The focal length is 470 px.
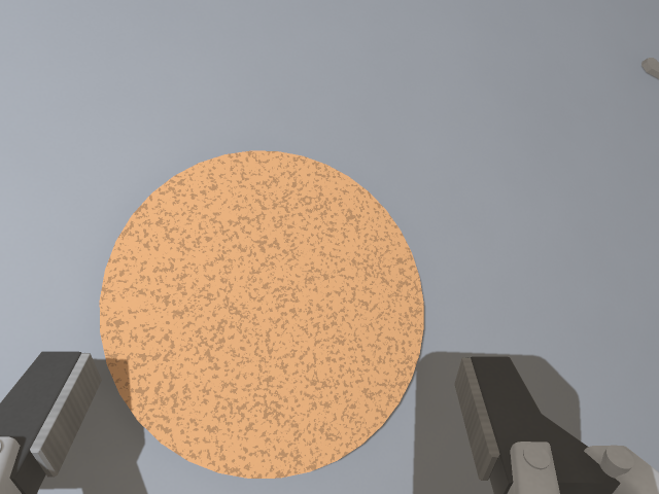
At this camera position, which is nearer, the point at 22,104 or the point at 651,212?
the point at 22,104

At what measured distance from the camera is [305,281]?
137 mm

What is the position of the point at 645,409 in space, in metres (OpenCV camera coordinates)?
(0.114, 0.058, 0.168)

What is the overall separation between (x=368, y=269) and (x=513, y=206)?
0.217ft

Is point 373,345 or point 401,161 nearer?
point 373,345

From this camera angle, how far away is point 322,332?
13.5 cm

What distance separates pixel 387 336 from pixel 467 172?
0.069m

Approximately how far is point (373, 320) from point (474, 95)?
0.323 ft

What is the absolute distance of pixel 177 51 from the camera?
14.6cm

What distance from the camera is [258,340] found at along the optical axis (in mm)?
129

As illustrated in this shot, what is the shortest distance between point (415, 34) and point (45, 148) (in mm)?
132

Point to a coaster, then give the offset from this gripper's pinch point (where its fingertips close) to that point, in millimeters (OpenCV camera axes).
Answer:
[262, 314], offset (-7, -9, 22)

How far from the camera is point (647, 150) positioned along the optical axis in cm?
20.1

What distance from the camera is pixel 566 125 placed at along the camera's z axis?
19.0 centimetres

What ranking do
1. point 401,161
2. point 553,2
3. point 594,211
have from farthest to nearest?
point 553,2, point 594,211, point 401,161

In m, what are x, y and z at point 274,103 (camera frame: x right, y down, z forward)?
(-0.018, -0.047, 0.152)

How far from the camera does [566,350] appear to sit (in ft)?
0.538

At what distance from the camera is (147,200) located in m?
0.128
